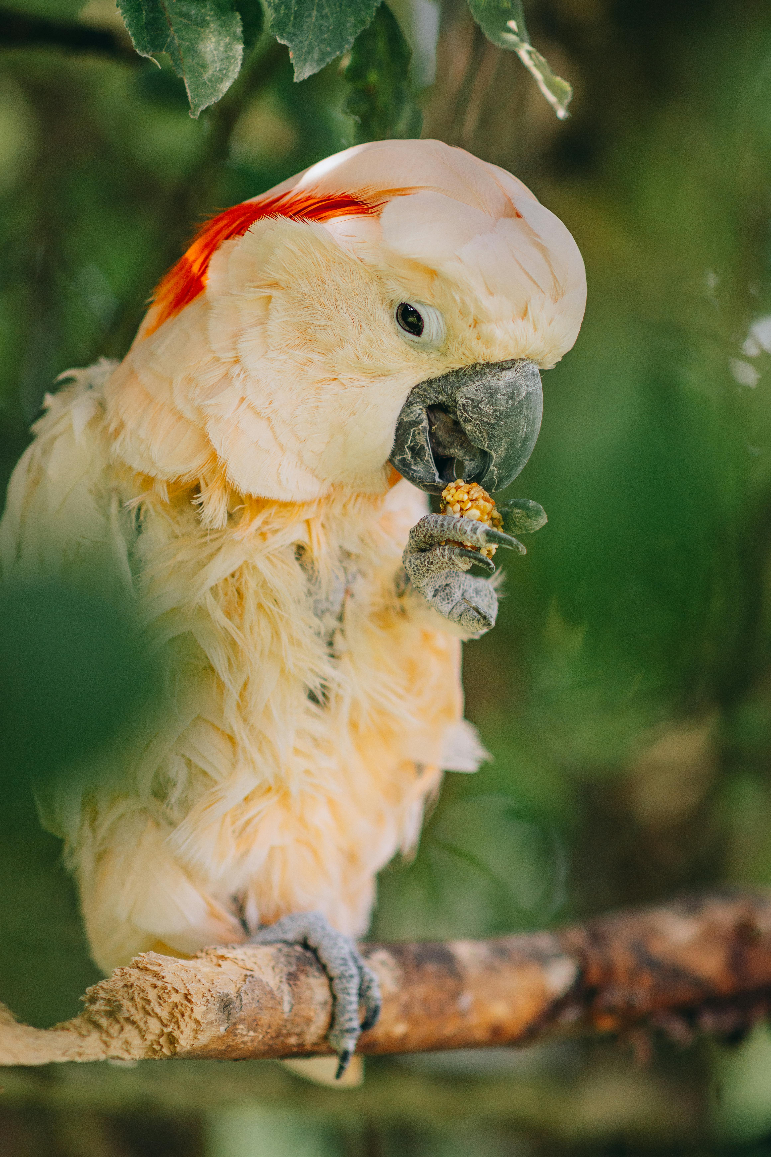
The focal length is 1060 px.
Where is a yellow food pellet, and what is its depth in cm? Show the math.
Location: (472, 509)
Edge pixels: (453, 482), (495, 551)
Span in pixels = √((495 - 453)² + (551 - 482)²) = 81 px
True span ≈ 2.3 cm
Depth = focal length · true span / span in pixels = 1060 · 2.3 / 81 = 30.1 cm
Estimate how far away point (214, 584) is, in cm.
32.0
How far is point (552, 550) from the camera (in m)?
0.43
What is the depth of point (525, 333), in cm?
28.7
